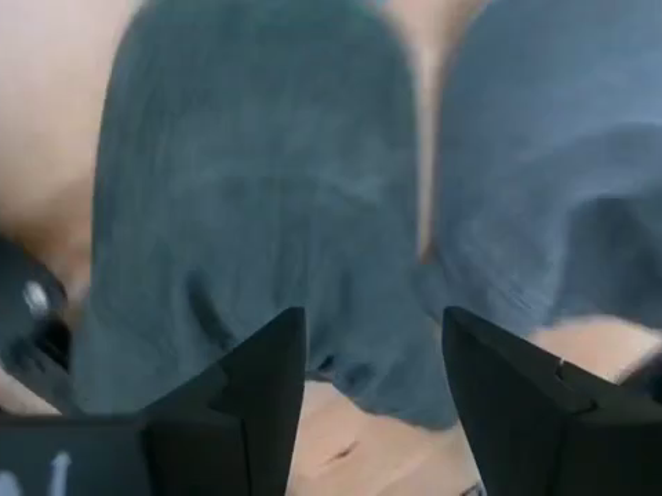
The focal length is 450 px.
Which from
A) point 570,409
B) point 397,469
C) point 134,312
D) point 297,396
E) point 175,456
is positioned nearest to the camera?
point 175,456

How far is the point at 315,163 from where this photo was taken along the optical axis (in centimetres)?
22.2

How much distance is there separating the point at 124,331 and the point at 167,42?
0.444 feet

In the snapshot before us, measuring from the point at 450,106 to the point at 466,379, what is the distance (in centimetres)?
18.0

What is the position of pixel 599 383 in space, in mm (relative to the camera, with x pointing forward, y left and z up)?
(67, -41, -21)

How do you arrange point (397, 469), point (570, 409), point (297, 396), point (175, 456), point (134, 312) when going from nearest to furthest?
1. point (175, 456)
2. point (570, 409)
3. point (297, 396)
4. point (134, 312)
5. point (397, 469)

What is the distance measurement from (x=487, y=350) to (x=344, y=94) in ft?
0.546

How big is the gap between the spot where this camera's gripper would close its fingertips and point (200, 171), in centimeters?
13.3

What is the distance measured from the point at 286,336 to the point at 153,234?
14.6 cm

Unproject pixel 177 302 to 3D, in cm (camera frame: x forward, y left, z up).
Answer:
(21.9, 7.5, -2.7)

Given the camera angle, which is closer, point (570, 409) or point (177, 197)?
point (570, 409)

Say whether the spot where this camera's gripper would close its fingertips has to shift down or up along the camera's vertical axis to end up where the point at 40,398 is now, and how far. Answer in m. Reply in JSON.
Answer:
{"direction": "down", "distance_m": 0.055}

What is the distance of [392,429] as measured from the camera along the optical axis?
0.316 m

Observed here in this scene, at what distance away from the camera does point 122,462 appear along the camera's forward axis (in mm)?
36

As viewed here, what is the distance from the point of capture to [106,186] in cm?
20.4

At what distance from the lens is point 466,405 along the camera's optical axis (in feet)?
0.299

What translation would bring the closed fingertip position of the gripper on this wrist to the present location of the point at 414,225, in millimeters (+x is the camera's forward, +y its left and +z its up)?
(143, -36, 33)

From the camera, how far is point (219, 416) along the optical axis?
57mm

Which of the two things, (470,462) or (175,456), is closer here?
(175,456)

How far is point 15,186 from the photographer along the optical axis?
20.0cm

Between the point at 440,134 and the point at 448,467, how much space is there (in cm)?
26.0

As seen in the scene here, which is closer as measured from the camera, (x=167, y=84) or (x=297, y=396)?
(x=297, y=396)

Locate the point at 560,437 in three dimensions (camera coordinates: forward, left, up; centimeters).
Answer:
(6.0, -3.1, -2.6)

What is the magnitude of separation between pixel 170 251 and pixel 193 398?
0.162 m

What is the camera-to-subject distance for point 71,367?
21.8 cm

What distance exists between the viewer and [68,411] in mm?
223

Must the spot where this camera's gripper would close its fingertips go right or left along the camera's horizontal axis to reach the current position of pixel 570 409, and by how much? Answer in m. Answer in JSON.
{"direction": "right", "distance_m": 0.021}
